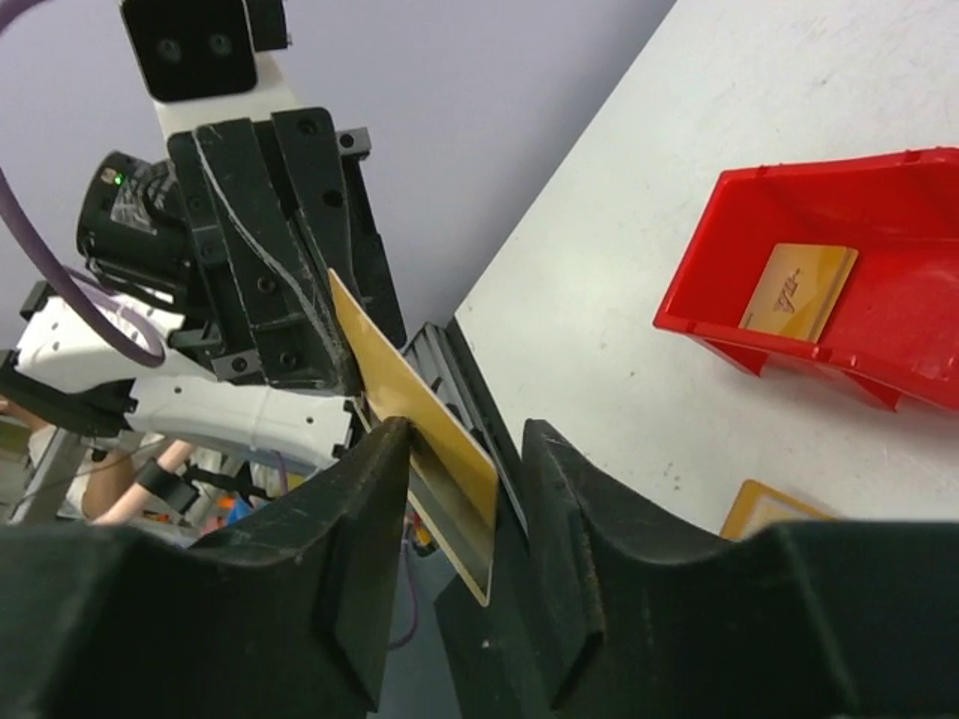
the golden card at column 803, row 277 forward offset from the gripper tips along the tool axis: 216 millimetres.
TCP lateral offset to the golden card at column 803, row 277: 225 millimetres to the right.
